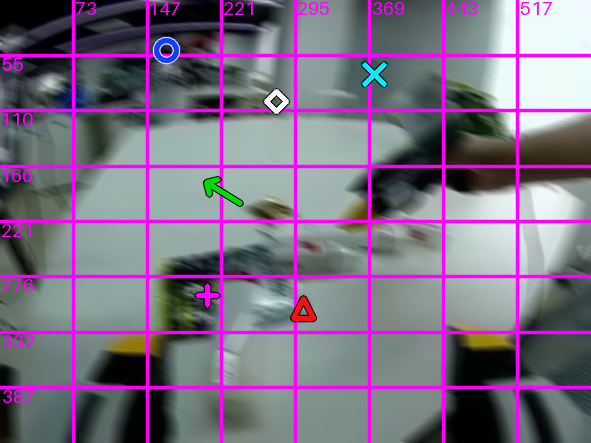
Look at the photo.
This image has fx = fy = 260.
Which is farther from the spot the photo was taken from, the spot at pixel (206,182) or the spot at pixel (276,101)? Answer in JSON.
{"value": "spot at pixel (276,101)"}

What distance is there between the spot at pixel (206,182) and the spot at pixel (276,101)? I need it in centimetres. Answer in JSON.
{"value_cm": 270.8}

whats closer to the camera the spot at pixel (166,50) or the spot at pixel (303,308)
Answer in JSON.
{"value": "spot at pixel (303,308)"}

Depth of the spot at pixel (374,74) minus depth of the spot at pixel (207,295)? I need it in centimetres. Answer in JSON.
{"value_cm": 270.7}

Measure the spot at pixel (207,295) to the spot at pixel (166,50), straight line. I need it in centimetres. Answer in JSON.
{"value_cm": 538.4}

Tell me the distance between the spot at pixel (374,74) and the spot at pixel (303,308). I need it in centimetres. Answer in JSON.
{"value_cm": 359.1}

